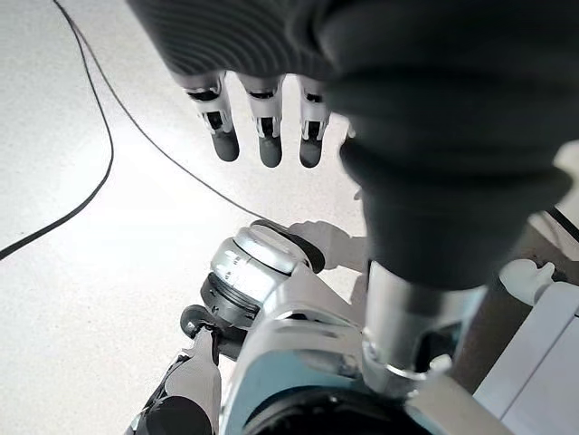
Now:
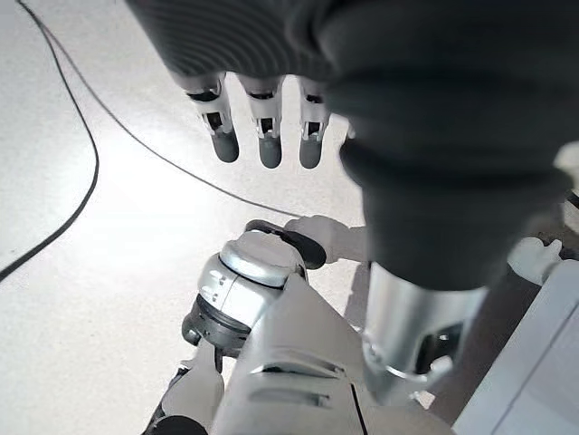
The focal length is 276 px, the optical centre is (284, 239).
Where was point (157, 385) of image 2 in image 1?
[149, 378]
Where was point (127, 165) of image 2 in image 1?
[141, 159]
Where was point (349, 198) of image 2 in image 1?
[351, 206]
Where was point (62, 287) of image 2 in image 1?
[65, 272]
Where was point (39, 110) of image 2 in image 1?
[63, 100]
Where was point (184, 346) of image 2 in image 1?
[180, 340]
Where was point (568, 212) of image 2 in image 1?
[562, 237]
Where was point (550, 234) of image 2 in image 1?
[544, 257]
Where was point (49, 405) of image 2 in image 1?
[38, 390]
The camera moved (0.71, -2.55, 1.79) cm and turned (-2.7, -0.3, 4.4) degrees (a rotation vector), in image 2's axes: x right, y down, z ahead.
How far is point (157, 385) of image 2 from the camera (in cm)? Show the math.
Match in image 1: (149, 378)
Lens distortion: small
Without the rotation = (149, 378) rotated by (2.7, 0.3, -4.4) degrees = (164, 371)
Parallax in y = 371 − 385 = -14 px
Pixels from centre = 371 − 239 = 132 px
Depth = (focal length × move down − pixels from centre × move ahead) / parallax = (276 × (-2.55) − 132 × 1.79) / (-14) = (-703.8 − 236.28) / (-14) = -940.08 / (-14) = 67.1 cm
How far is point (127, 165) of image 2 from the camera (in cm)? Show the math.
Match in image 1: (141, 159)
Lens distortion: small
Without the rotation = (141, 159) rotated by (2.7, 0.3, -4.4) degrees = (135, 156)
Parallax in y = 156 − 165 = -9 px, too small to triangulate
Estimated depth ≈ 60.9 cm
